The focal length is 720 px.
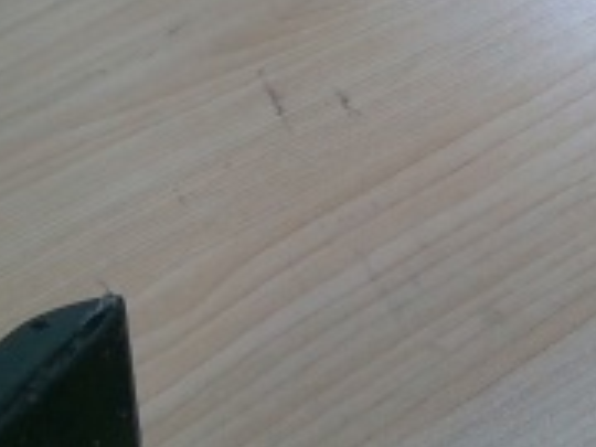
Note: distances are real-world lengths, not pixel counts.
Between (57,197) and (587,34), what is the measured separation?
0.187 meters

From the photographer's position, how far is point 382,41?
258 millimetres

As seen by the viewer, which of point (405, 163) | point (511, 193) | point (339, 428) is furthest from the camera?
point (405, 163)

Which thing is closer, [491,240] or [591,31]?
[491,240]

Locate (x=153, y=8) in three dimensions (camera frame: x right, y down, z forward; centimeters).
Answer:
(-6.0, -9.2, 32.4)

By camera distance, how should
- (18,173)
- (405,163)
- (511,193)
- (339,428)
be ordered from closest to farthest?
(339,428)
(511,193)
(405,163)
(18,173)

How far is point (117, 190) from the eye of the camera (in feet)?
0.837

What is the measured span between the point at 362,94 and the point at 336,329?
0.299 ft

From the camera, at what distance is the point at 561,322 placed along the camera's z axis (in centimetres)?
16.6

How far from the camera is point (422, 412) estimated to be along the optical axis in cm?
16.4

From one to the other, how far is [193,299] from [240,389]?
3.6cm

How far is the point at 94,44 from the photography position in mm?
322

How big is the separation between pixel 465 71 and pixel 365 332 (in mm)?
99

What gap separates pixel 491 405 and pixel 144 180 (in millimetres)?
146

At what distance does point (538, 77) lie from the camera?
0.221 metres

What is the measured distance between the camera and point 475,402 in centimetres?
16.1

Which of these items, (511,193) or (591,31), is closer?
(511,193)

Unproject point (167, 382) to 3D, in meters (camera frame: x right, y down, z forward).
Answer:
(-0.035, 0.043, 0.196)

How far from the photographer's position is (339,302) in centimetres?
19.3

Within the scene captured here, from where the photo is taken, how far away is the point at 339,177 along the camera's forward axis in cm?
22.3

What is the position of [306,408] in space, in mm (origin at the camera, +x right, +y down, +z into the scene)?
(2, 46, 176)

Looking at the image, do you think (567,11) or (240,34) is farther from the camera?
(240,34)

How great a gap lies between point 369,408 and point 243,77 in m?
0.146
